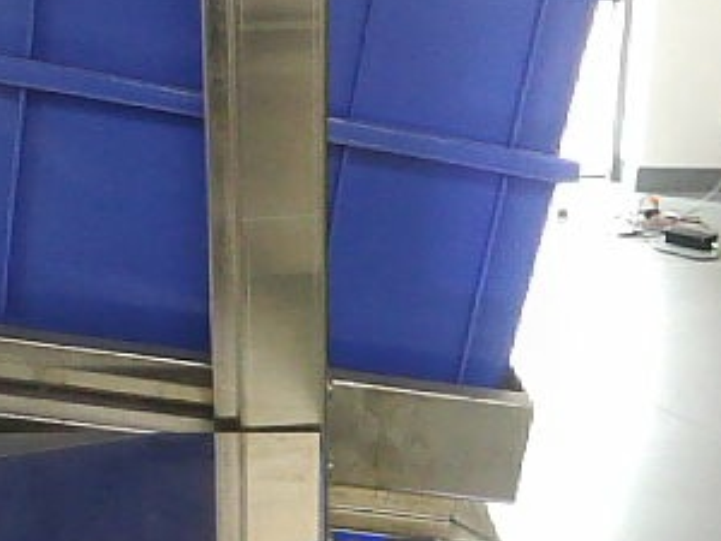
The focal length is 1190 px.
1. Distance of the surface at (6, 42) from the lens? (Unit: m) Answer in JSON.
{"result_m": 0.694}
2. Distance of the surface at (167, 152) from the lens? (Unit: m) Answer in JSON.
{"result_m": 0.711}
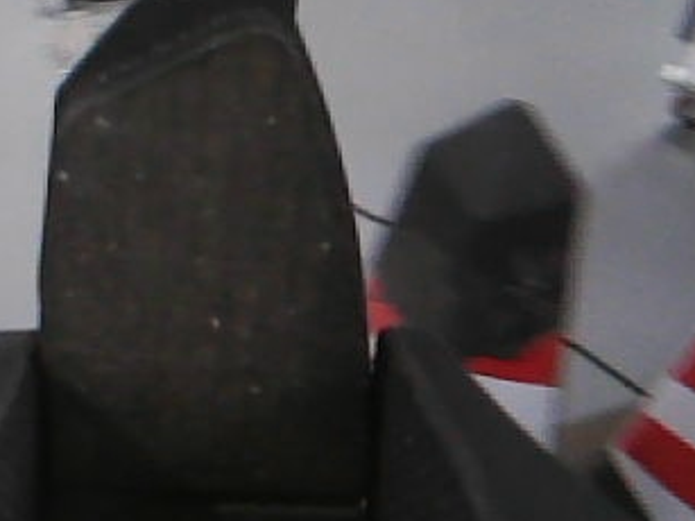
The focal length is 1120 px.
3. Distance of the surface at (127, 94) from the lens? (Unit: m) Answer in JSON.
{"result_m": 0.153}
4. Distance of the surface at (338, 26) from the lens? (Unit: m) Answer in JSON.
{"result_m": 2.006}
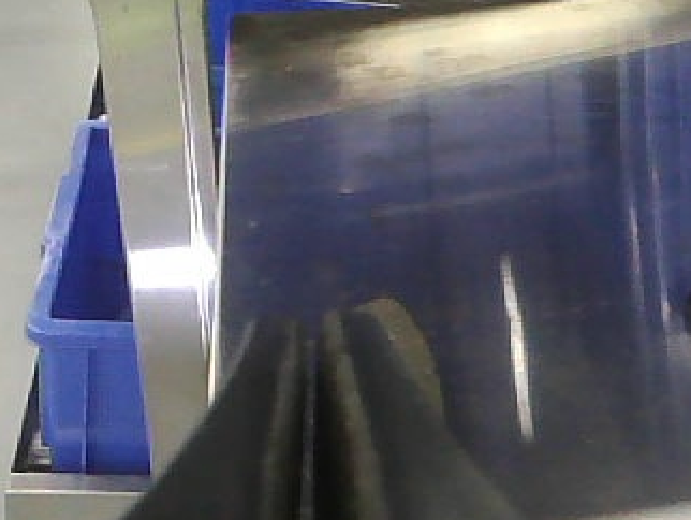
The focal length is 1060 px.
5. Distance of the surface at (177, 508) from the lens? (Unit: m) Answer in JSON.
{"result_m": 0.082}
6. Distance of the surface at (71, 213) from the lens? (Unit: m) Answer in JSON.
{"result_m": 0.972}
